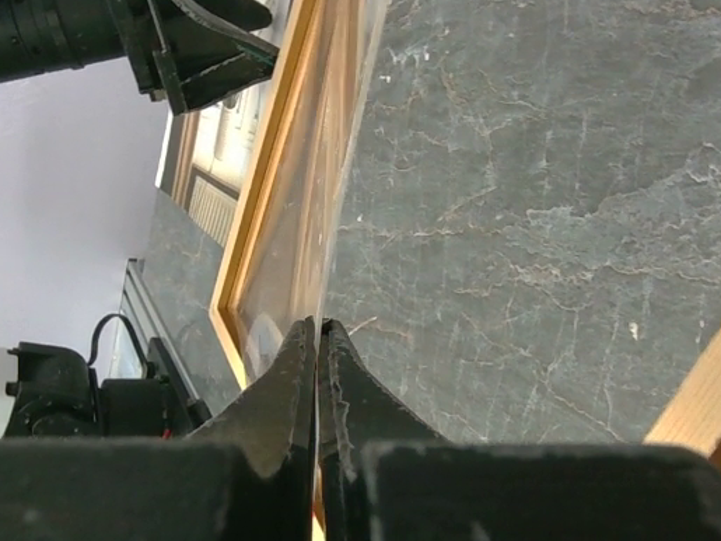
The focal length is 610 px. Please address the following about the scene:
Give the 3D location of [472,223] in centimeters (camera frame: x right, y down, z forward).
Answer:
(4.6, -2.0, 25.6)

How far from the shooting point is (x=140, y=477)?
0.104ft

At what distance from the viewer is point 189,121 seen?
60.9cm

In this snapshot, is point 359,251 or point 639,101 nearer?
point 639,101

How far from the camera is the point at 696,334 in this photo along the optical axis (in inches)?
6.95

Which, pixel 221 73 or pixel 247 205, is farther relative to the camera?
pixel 247 205

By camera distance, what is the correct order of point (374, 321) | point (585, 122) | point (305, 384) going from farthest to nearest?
1. point (374, 321)
2. point (585, 122)
3. point (305, 384)

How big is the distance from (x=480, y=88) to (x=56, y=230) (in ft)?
2.242

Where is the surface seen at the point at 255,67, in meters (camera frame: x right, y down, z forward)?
(-0.070, -0.133, 0.394)

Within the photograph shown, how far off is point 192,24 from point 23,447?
36.0 cm

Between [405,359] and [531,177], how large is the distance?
0.341 ft

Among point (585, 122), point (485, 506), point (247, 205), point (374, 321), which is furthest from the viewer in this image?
point (247, 205)

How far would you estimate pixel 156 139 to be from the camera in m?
0.788

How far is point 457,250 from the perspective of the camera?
26.3cm

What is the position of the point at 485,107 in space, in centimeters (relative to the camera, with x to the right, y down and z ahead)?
(5.1, -6.8, 25.5)

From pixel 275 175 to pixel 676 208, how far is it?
28.0 centimetres

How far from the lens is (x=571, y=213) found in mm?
215

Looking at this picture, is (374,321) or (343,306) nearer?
(374,321)

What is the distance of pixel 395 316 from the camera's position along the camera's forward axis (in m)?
0.295

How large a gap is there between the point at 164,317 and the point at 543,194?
508mm

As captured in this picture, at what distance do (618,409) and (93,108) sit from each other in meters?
0.728

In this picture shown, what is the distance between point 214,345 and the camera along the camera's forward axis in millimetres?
507

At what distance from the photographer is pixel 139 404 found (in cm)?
54.3
